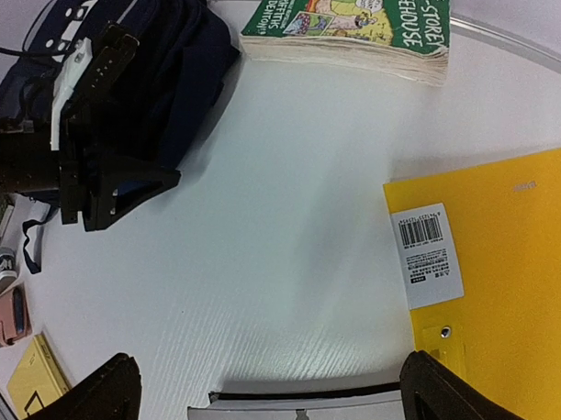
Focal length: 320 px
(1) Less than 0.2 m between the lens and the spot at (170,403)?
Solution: no
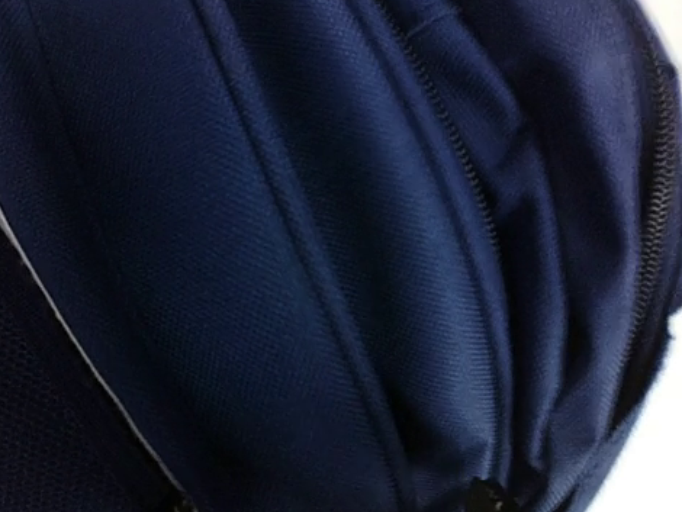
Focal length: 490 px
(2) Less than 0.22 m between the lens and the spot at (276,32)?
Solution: yes
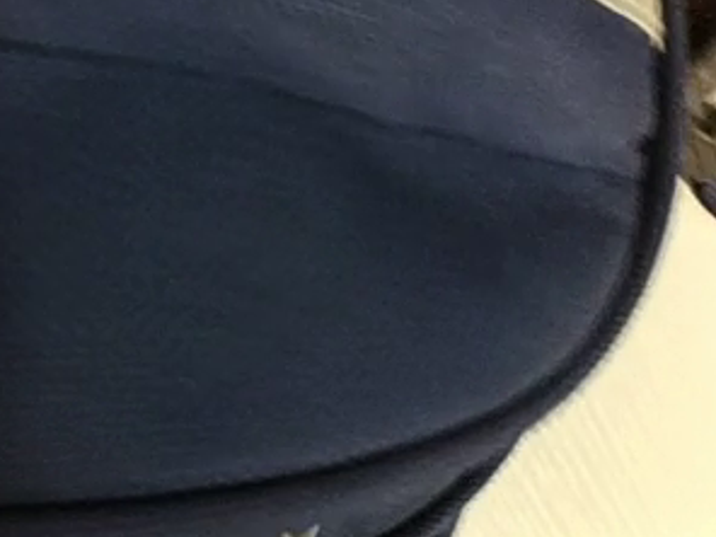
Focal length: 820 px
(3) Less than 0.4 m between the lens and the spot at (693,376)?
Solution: yes
